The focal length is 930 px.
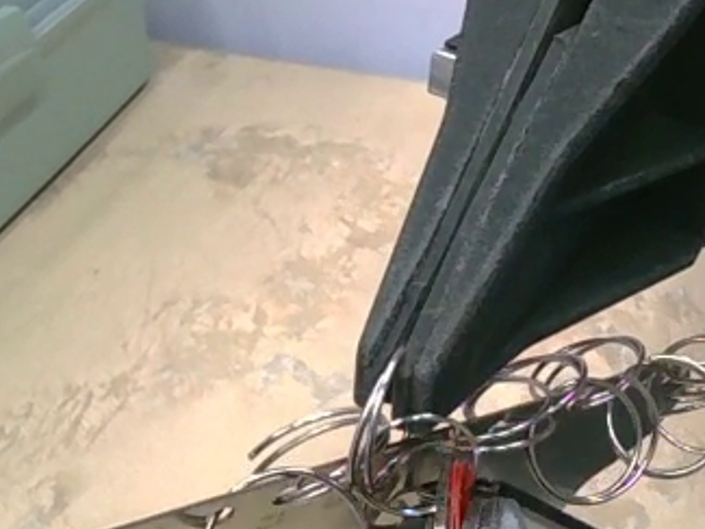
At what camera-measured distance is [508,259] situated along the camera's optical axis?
0.424 ft

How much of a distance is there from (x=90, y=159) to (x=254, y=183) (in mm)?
134

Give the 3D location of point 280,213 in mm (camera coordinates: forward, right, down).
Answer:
(689, -47, -35)

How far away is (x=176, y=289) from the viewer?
2.079 ft

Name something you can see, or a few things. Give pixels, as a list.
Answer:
- red-headed key (460,495)
- keyring (641,400)

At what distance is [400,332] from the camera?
0.421ft

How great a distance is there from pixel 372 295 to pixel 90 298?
180mm

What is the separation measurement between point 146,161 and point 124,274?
5.20 inches

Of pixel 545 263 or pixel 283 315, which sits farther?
pixel 283 315

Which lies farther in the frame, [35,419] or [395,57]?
[395,57]

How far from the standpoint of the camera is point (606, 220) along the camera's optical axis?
0.531 feet

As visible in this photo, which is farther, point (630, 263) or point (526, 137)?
point (630, 263)

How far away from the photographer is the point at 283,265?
2.107 ft

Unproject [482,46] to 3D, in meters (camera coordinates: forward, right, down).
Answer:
(0.138, 0.019, -0.032)

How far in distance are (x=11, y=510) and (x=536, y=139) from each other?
1.480ft

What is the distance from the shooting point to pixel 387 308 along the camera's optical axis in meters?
0.129

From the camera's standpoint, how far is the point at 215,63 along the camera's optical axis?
0.866m

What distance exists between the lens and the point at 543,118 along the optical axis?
0.131 m
